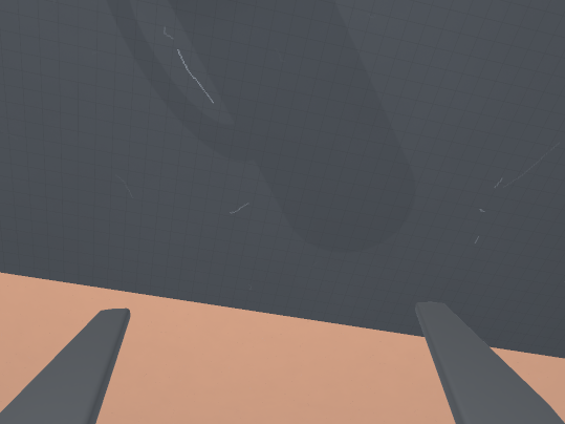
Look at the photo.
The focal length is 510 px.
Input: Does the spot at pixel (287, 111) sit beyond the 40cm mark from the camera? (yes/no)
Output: no
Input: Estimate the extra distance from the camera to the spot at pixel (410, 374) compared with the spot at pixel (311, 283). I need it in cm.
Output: ~109.8cm
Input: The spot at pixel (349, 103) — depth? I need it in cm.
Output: ~28.4cm
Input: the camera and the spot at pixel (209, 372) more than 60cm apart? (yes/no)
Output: yes
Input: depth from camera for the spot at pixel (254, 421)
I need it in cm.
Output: ~155.6cm
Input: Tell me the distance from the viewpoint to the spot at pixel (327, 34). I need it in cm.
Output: ~26.5cm
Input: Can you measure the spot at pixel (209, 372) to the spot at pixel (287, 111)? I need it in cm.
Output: ~127.8cm
